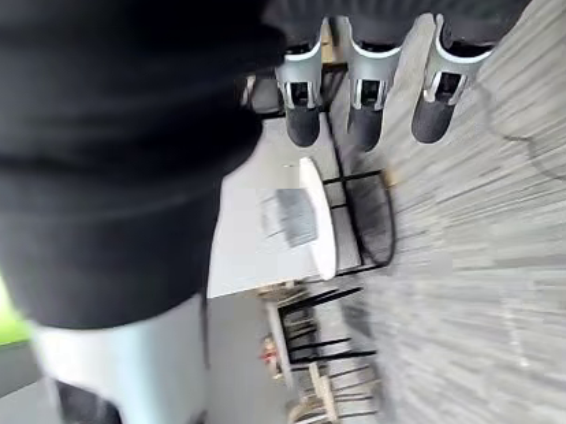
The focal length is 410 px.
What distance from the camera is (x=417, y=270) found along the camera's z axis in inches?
73.81

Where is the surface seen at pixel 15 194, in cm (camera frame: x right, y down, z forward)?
(-4.4, -0.3, 7.0)

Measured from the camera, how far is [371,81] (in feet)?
0.552

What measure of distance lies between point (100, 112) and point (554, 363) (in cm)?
147.1

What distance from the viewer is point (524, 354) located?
1.315m

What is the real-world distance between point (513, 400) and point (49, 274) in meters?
1.698

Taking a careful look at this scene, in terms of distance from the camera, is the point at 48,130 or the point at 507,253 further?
the point at 507,253

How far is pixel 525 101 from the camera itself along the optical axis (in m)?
1.066

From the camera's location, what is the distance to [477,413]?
1.669 m

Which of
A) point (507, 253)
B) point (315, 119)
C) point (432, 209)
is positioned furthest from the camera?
point (432, 209)

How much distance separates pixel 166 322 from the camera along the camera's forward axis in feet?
0.422

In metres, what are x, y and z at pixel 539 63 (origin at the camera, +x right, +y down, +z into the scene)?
(0.613, -0.354, 0.998)

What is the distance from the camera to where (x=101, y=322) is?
0.119m

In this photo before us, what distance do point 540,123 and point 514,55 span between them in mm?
187

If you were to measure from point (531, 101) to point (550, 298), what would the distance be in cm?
54.5

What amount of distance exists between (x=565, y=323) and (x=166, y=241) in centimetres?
132.3

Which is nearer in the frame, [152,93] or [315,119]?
[152,93]

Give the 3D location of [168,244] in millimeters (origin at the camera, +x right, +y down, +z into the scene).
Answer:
(-31, 9, 114)

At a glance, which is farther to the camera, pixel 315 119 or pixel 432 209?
pixel 432 209

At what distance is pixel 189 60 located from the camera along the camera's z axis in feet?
0.212

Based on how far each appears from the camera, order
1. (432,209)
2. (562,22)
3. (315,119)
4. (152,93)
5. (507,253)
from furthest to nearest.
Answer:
(432,209)
(507,253)
(562,22)
(315,119)
(152,93)

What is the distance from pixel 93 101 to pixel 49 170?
0.015 metres

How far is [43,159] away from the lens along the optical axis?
0.226 feet
